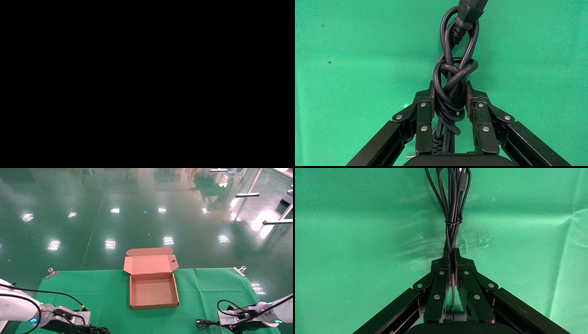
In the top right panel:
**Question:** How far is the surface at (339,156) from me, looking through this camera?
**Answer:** I'd estimate 21.2 centimetres.

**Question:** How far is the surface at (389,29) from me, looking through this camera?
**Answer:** I'd estimate 19.2 centimetres.

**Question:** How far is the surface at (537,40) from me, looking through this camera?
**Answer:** I'd estimate 19.1 centimetres.

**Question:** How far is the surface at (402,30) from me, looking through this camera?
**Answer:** I'd estimate 19.2 centimetres.

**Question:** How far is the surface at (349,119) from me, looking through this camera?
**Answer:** I'd estimate 20.6 centimetres.

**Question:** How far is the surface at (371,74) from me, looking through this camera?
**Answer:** I'd estimate 19.9 centimetres.

